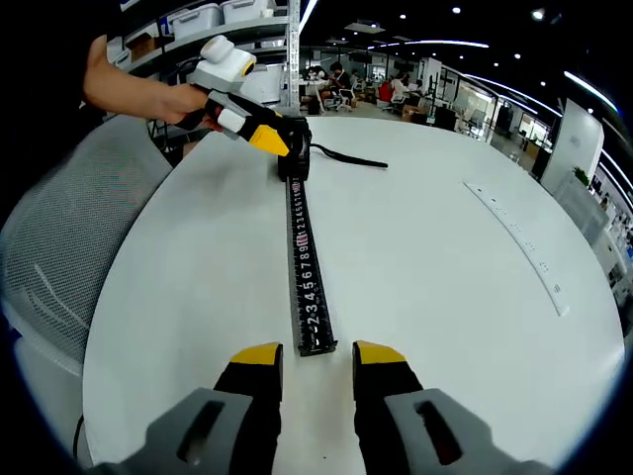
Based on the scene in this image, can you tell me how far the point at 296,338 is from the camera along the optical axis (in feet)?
0.456

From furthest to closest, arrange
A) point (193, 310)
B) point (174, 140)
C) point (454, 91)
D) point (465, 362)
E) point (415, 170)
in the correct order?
1. point (454, 91)
2. point (174, 140)
3. point (415, 170)
4. point (193, 310)
5. point (465, 362)

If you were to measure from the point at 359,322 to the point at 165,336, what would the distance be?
161 mm

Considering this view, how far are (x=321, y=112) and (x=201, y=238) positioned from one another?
13.936 feet

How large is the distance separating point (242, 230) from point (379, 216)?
15.4cm

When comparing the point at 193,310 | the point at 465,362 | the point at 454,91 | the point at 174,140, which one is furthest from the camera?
the point at 454,91

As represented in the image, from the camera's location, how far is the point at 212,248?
0.642ft

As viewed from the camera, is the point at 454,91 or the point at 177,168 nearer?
the point at 177,168

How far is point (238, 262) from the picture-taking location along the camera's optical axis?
185mm

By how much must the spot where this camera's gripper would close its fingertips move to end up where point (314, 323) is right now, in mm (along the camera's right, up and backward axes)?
(-8, 9, -7)

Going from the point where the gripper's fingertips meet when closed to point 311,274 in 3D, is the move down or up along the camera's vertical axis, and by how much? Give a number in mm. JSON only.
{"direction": "up", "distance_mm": 38}

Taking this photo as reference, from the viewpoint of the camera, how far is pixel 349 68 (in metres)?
3.838

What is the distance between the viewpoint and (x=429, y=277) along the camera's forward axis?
17.6 centimetres

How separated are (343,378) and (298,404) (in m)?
0.035

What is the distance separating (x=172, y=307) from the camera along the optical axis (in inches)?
5.79

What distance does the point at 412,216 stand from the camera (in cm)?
23.8

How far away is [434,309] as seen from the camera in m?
0.153

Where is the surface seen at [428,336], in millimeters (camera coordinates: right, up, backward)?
(85, -73, -137)

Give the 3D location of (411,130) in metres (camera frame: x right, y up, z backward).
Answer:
(0.295, 0.367, -0.552)

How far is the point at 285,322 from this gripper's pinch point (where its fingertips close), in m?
0.037

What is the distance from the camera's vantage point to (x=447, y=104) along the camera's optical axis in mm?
3539

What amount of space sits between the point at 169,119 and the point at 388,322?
36.3cm

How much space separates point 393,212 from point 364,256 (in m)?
0.085

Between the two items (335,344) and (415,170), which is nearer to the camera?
(335,344)

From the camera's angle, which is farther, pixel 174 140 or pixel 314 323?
pixel 174 140

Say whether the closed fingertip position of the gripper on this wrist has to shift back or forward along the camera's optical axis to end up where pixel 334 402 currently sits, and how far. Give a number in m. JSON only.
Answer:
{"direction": "back", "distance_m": 0.019}

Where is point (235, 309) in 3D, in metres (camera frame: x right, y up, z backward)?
(-0.067, -0.052, -0.152)
